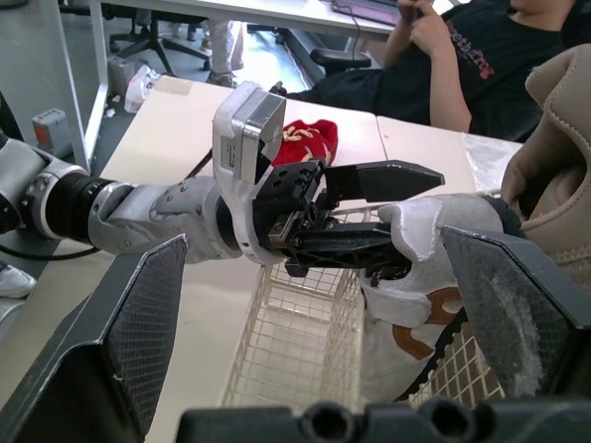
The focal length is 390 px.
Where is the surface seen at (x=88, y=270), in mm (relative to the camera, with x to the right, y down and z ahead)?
(-194, 46, 360)

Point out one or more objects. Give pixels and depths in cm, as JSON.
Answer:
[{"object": "seated person", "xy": [466, 53], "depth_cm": 92.1}]

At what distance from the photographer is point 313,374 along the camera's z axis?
1.106ft

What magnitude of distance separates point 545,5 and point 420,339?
0.994 metres

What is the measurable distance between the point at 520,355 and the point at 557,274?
16 mm

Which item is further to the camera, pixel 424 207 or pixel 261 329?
pixel 261 329

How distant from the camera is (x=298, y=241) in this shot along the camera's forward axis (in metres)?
0.216

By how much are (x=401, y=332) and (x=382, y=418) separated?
0.512 feet

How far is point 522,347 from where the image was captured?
72 mm

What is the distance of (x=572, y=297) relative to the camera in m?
0.065

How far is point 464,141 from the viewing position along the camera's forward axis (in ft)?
2.244

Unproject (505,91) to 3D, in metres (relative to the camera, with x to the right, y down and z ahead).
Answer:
(0.466, -0.289, 0.865)

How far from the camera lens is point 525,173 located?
199mm

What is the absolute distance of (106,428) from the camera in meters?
0.065

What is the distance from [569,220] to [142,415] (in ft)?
0.557

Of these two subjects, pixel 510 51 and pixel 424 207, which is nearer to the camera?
pixel 424 207

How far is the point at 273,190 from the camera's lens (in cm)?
22.6

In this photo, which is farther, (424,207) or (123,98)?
(123,98)
